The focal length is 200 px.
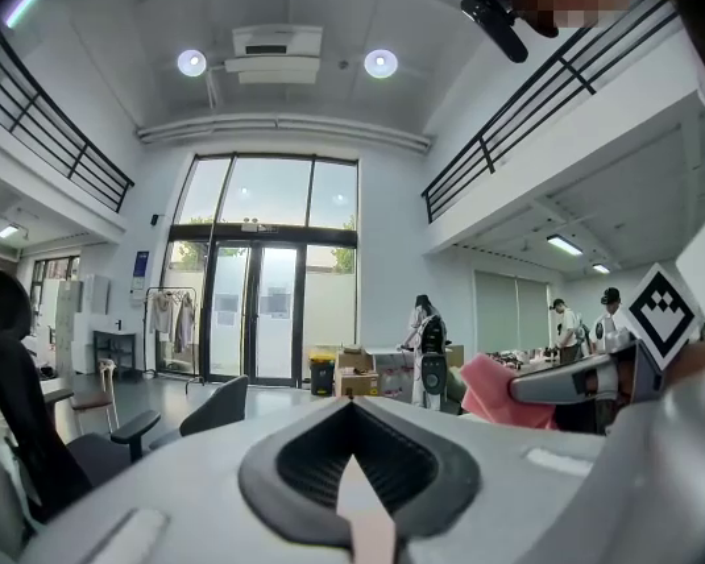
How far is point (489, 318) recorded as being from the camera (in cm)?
347.6

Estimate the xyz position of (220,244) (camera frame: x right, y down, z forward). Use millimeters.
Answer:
(-2185, -660, 2958)

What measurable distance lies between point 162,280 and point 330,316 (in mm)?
2935

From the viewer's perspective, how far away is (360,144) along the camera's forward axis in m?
3.568

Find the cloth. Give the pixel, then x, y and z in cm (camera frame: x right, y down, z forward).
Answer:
(490, 394), at (14.2, 11.2, 16.1)

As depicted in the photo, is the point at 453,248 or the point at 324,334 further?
the point at 453,248

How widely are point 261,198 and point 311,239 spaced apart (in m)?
1.234

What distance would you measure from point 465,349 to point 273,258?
370.3 cm

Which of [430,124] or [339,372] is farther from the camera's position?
[430,124]

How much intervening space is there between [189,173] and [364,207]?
11.475ft

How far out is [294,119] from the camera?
298.2cm

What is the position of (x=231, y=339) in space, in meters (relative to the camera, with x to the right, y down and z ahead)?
(-1.873, 0.862, 2.707)

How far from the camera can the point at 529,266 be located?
3.979 metres

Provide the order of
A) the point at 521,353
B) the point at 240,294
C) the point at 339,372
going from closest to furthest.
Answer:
the point at 339,372 < the point at 240,294 < the point at 521,353

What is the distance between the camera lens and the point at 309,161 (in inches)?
141.54

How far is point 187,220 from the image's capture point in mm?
2928

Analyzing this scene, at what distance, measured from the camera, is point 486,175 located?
7.266 ft

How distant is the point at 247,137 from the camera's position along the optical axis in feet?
10.285
